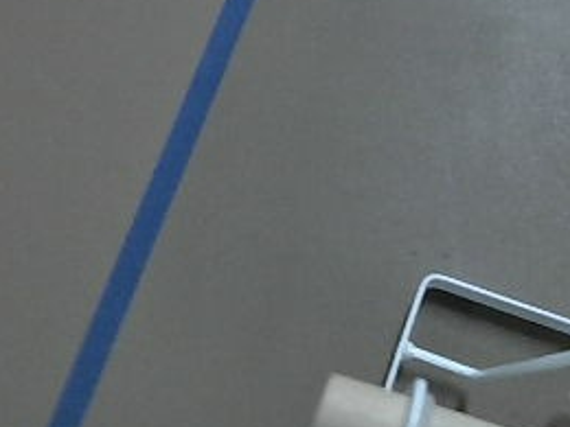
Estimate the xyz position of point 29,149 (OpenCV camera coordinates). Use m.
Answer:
(-0.087, -0.022, 0.361)

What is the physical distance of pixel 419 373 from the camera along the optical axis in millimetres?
332

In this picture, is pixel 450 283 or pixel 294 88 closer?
pixel 450 283

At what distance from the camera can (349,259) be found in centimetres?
34.5

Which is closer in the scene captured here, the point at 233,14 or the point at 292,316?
the point at 292,316

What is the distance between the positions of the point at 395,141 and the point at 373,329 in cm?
6.8

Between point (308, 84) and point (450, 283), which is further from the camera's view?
point (308, 84)

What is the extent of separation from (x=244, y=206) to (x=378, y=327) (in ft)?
0.203

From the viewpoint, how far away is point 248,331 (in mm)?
340

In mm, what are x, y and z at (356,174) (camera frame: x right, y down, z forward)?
(25, -14, 353)

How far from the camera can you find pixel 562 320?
331mm

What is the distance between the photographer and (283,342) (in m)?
0.338

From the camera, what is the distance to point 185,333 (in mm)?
340

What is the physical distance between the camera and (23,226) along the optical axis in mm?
353

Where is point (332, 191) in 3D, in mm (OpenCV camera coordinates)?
(16, -8, 352)

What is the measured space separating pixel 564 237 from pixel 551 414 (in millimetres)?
61

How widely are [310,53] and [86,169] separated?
0.289 feet

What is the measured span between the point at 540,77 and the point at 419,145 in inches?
2.04

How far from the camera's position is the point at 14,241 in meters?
0.352

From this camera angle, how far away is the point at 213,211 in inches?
13.86

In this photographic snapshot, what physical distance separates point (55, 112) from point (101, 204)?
0.038 metres
